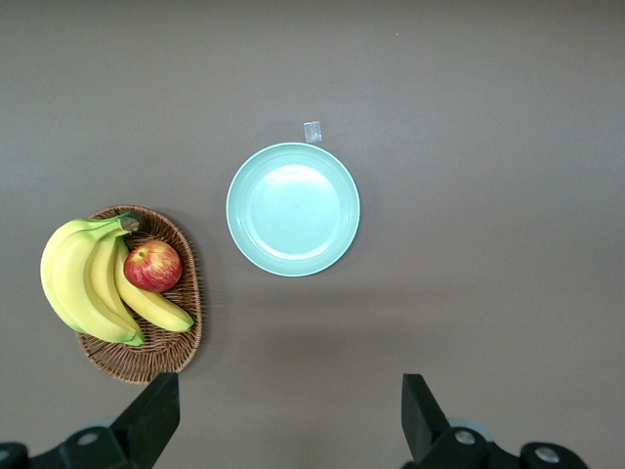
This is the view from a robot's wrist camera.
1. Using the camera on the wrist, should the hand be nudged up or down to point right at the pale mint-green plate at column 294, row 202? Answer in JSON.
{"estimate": "up"}
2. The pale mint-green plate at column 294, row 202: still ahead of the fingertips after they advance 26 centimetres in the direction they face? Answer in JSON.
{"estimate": true}
